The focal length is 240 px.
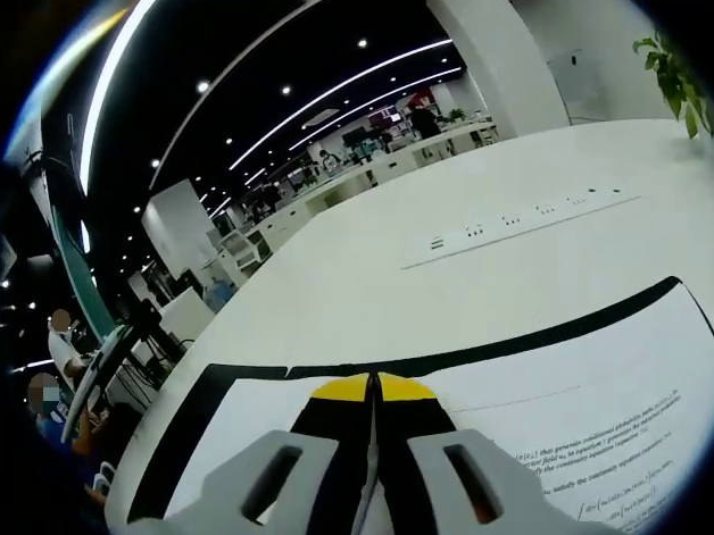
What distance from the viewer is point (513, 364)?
0.290ft

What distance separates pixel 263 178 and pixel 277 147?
2.826 ft

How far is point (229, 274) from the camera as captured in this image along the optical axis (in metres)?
3.110

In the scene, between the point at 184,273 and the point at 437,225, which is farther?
the point at 184,273

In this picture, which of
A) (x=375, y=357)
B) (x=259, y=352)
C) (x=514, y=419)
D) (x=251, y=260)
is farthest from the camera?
(x=251, y=260)

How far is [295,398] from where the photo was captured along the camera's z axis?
0.479ft

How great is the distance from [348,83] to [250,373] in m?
5.276

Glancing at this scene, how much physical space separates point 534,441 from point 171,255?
4.871 meters

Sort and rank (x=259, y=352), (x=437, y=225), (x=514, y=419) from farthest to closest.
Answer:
(x=437, y=225) > (x=259, y=352) > (x=514, y=419)

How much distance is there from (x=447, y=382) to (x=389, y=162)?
2088mm

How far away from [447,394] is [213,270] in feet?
14.330

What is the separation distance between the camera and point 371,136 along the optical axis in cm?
497.0

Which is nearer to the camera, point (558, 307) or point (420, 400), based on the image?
point (420, 400)

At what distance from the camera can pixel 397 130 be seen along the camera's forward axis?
4219 millimetres

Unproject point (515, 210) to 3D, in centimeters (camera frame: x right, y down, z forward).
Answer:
(17.5, -6.4, 21.9)

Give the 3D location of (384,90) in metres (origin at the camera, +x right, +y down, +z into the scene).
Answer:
(0.647, -4.554, 4.895)

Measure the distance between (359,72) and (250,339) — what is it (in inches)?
204.33

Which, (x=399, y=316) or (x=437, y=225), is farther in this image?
(x=437, y=225)

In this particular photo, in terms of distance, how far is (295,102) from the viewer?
4065mm

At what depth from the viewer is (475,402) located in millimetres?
84

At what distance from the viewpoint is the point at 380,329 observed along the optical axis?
0.579ft

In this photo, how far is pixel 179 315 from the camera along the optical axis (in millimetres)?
1438

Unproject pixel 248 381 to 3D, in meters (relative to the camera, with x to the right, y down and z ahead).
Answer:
(-0.106, 0.108, 0.195)
